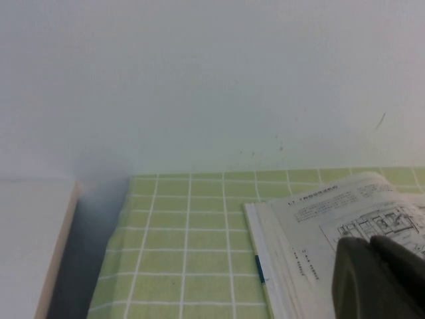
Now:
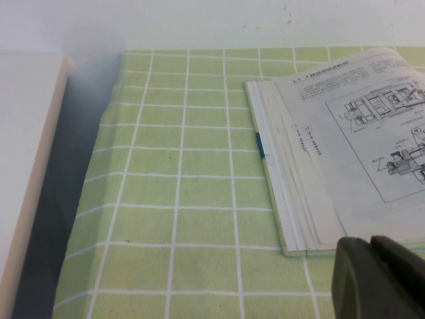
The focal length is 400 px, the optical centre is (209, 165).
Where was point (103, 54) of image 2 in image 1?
[112, 178]
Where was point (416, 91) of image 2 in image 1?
[402, 216]
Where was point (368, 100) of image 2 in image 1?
[359, 224]
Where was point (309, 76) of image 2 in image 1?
[302, 198]
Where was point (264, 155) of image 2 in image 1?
[264, 280]
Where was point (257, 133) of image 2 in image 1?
[256, 256]
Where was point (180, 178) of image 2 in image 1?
[183, 306]
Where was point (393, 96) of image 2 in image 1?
[381, 220]
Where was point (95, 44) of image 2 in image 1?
[105, 170]
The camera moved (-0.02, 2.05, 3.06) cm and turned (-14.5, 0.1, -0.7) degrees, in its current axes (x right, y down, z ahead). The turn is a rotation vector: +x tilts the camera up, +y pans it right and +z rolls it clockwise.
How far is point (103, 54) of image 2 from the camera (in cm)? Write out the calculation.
In image 1: (112, 178)
Lens distortion: small
With the camera's turn undone = (112, 178) rotated by (14.5, -0.1, 0.7) degrees = (109, 74)
Disparity in y = 74 - 54 = 20 px
Pixels from centre = 74 - 165 = -91 px
Depth = (focal length * move down - pixels from centre * move ahead) / disparity = (400 * 2.05 - (-91) * 3.06) / 20 = (820 - (-278.46)) / 20 = 1098.46 / 20 = 54.9 cm
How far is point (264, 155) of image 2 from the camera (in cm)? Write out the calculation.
In image 1: (264, 280)
Lens distortion: small
With the camera's turn undone = (264, 280) rotated by (14.5, -0.1, 0.7) degrees = (260, 176)
Disparity in y = 176 - 155 = 21 px
Pixels from centre = 176 - 165 = 11 px
Depth = (focal length * move down - pixels from centre * move ahead) / disparity = (400 * 2.05 - 11 * 3.06) / 21 = (820 - 33.66) / 21 = 786.34 / 21 = 37.4 cm
